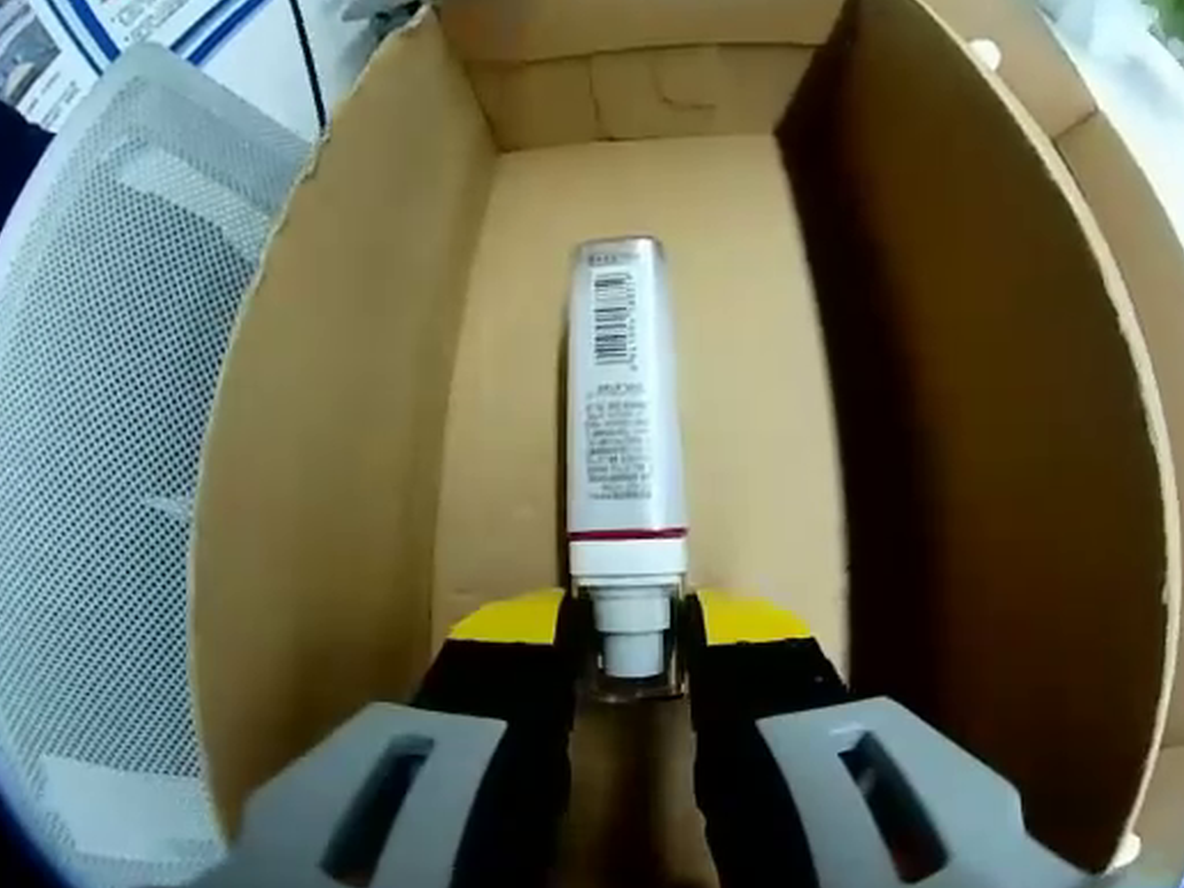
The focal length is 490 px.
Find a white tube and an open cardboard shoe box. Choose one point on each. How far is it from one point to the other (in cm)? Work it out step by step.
White tube: pixel (622, 402), depth ~ 11.6 cm
Open cardboard shoe box: pixel (352, 437), depth ~ 10.1 cm
Offset in the image plane ~ 6.5 cm
Depth offset = 11.6 - 10.1 = 1.5 cm
Total distance = sqrt(offset in the image plane**2 + depth offset**2) = sqrt(6.5**2 + 1.5**2) = 6.7 cm
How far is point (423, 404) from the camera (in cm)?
13.5
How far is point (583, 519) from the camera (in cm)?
10.7
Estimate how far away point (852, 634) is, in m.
0.110
